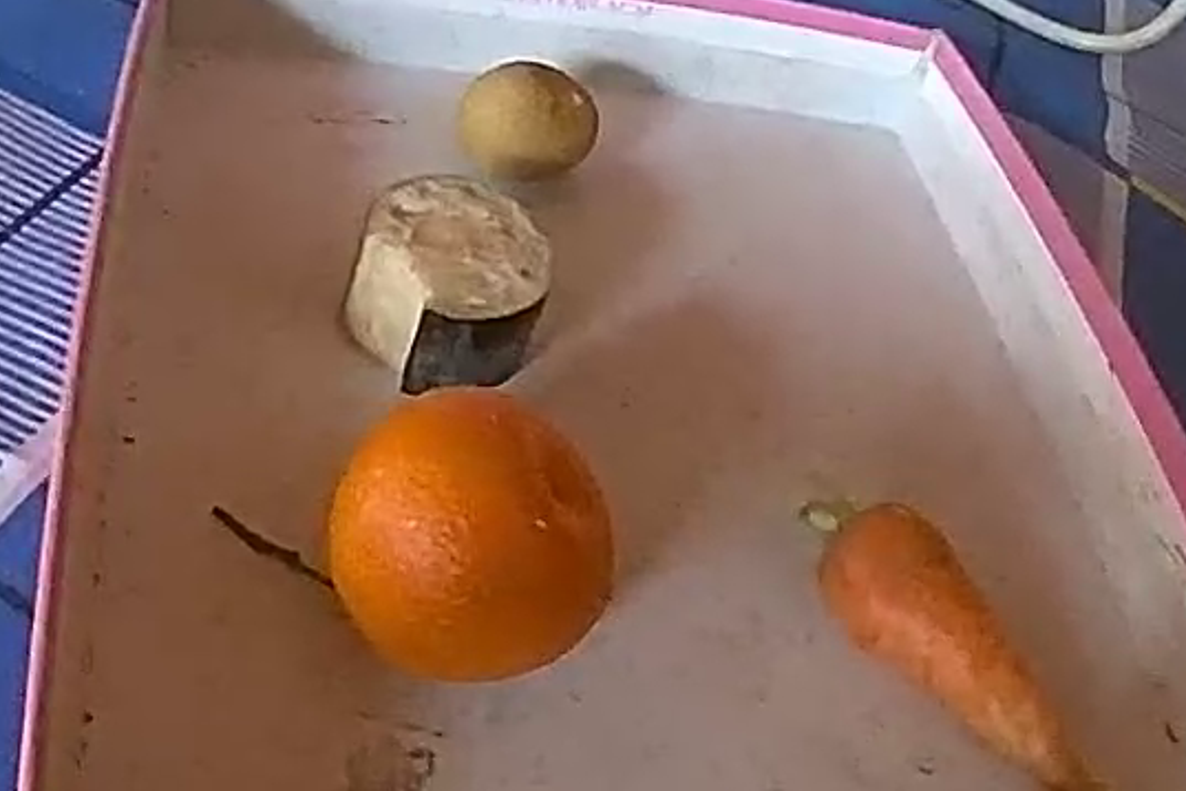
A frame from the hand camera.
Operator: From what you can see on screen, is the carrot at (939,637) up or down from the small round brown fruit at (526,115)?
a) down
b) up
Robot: a
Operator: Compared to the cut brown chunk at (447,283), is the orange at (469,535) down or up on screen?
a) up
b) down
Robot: b
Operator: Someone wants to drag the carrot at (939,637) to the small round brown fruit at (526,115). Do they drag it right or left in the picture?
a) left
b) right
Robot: a
